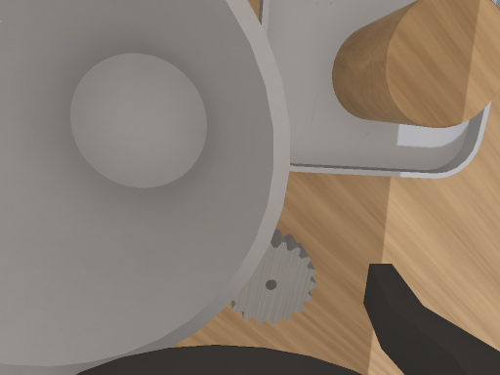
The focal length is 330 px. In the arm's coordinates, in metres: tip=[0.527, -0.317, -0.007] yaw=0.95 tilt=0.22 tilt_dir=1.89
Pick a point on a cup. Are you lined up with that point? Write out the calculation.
Cup: pixel (131, 173)
Spot straight below the gripper: (234, 239)
Error right in the picture ≈ -0.044 m
Error up in the picture ≈ 0.036 m
Picture right, in the arm's axes = (cos(yaw), sin(yaw)) = (cos(0.95), sin(0.95)) = (0.582, 0.813)
Picture up, in the arm's axes = (-sin(yaw), cos(yaw)) = (-0.813, 0.582)
Move = error right × picture right + error up × picture up = -0.044 × (0.582, 0.813) + 0.036 × (-0.813, 0.582) = (-0.055, -0.015) m
Target = tip + move = (0.527, -0.317) + (-0.055, -0.015) = (0.472, -0.332) m
Distance to move = √((-0.055)² + (-0.015)²) = 0.057 m
Lined up (within 0.02 m)? 0.057 ≥ 0.02, so no
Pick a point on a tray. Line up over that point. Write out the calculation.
Tray: pixel (325, 120)
Spot straight below the gripper: (234, 239)
Error right in the picture ≈ 0.042 m
Error up in the picture ≈ 0.056 m
Picture right, in the arm's axes = (cos(yaw), sin(yaw)) = (cos(0.95), sin(0.95)) = (0.582, 0.813)
Picture up, in the arm's axes = (-sin(yaw), cos(yaw)) = (-0.813, 0.582)
Move = error right × picture right + error up × picture up = 0.042 × (0.582, 0.813) + 0.056 × (-0.813, 0.582) = (-0.021, 0.067) m
Target = tip + move = (0.527, -0.317) + (-0.021, 0.067) = (0.506, -0.250) m
Distance to move = √((-0.021)² + 0.067²) = 0.070 m
Lined up to begin with (within 0.02 m)? 0.070 ≥ 0.02, so no
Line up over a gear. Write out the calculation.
Gear: pixel (284, 285)
Spot straight below the gripper: (234, 239)
Error right in the picture ≈ 0.021 m
Error up in the picture ≈ -0.017 m
Picture right, in the arm's axes = (cos(yaw), sin(yaw)) = (cos(0.95), sin(0.95)) = (0.582, 0.813)
Picture up, in the arm's axes = (-sin(yaw), cos(yaw)) = (-0.813, 0.582)
Move = error right × picture right + error up × picture up = 0.021 × (0.582, 0.813) + (-0.017) × (-0.813, 0.582) = (0.026, 0.007) m
Target = tip + move = (0.527, -0.317) + (0.026, 0.007) = (0.553, -0.310) m
Distance to move = √(0.026² + 0.007²) = 0.027 m
Lined up to begin with (within 0.02 m)? 0.027 ≥ 0.02, so no
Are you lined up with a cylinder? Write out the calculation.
Cylinder: pixel (422, 63)
Spot straight below the gripper: (234, 239)
Error right in the picture ≈ 0.056 m
Error up in the picture ≈ 0.075 m
Picture right, in the arm's axes = (cos(yaw), sin(yaw)) = (cos(0.95), sin(0.95)) = (0.582, 0.813)
Picture up, in the arm's axes = (-sin(yaw), cos(yaw)) = (-0.813, 0.582)
Move = error right × picture right + error up × picture up = 0.056 × (0.582, 0.813) + 0.075 × (-0.813, 0.582) = (-0.028, 0.089) m
Target = tip + move = (0.527, -0.317) + (-0.028, 0.089) = (0.499, -0.228) m
Distance to move = √((-0.028)² + 0.089²) = 0.093 m
Lined up (within 0.02 m)? 0.093 ≥ 0.02, so no
